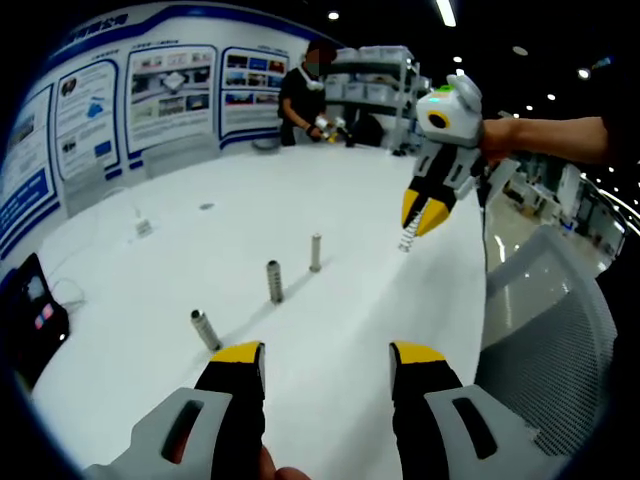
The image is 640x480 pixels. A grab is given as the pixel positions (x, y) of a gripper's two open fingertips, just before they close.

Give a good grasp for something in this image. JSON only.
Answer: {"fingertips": [[304, 255], [326, 253]]}

